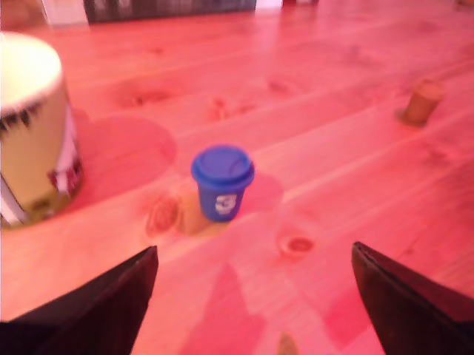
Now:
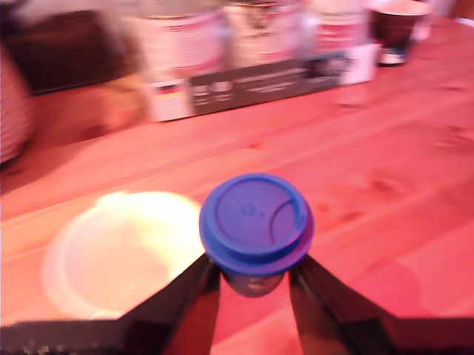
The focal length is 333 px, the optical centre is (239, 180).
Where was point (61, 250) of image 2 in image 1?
out of view
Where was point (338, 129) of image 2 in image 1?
[243, 43]
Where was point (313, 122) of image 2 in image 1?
[220, 36]
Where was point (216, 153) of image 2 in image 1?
[111, 55]
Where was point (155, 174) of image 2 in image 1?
hidden
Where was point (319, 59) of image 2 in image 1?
out of view
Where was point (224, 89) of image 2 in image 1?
out of view
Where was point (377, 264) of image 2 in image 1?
[261, 144]
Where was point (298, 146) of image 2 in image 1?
[201, 54]
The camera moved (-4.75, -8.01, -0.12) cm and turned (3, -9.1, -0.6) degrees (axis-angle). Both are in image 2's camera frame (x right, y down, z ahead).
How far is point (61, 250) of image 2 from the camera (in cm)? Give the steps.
In image 1: out of view, so can't triangulate
Estimated depth ≈ 18.1 cm
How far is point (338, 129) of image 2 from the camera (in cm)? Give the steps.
In image 1: (243, 43)
Lens distortion: small
With the camera's turn undone = (243, 43) rotated by (-3, 9.1, 0.6) degrees = (297, 61)
Disparity in y = 61 - 129 = -68 px
Pixels from centre = 61 - 180 = -119 px
Depth = (focal length * move down - pixels from centre * move ahead) / disparity = (333 * (-8.01) - (-119) * (-0.12)) / (-68) = (-2667.33 - 14.28) / (-68) = -2681.61 / (-68) = 39.4 cm
